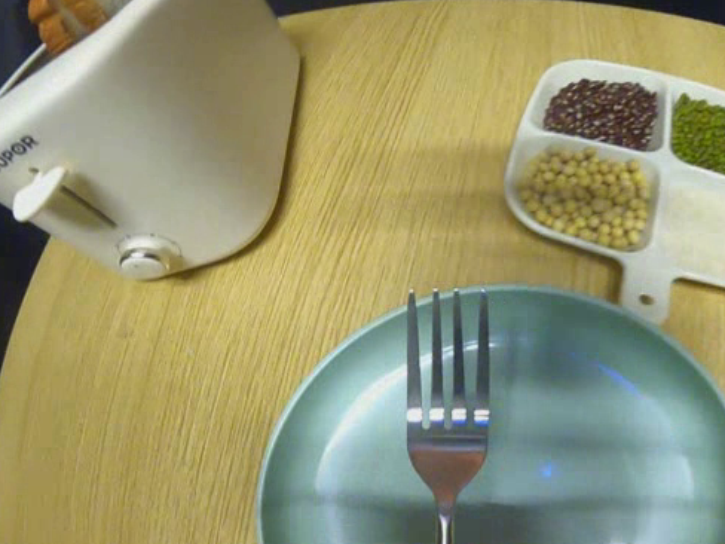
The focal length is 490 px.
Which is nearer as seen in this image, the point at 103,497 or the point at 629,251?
the point at 629,251

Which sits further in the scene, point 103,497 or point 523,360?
point 103,497

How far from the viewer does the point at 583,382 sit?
18.5 centimetres

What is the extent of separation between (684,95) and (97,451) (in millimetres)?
456

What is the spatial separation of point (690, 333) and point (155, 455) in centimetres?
29.6

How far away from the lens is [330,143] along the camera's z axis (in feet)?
1.059

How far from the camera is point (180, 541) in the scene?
21.7 centimetres

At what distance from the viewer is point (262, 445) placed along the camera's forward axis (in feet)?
0.747

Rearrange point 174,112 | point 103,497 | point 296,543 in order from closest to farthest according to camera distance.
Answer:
point 296,543 → point 174,112 → point 103,497

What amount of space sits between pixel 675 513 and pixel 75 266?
0.434m

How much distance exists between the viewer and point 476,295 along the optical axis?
193mm

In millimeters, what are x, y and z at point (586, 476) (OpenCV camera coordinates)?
(91, 95, 168)

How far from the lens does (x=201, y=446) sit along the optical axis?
24.1 cm

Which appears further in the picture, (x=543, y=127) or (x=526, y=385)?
(x=543, y=127)

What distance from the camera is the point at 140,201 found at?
216 mm

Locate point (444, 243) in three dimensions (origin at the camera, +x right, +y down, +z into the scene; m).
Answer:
(0.043, -0.018, 0.256)

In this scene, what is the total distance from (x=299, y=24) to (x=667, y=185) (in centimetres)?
40.3

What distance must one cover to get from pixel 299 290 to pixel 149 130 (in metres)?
0.130

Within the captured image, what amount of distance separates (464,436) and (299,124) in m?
0.285

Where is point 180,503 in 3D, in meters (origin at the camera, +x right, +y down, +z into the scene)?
(-0.107, 0.138, 0.228)

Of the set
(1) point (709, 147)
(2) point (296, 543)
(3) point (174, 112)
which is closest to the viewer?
(2) point (296, 543)

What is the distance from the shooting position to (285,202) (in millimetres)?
307

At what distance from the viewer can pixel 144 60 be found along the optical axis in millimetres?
171
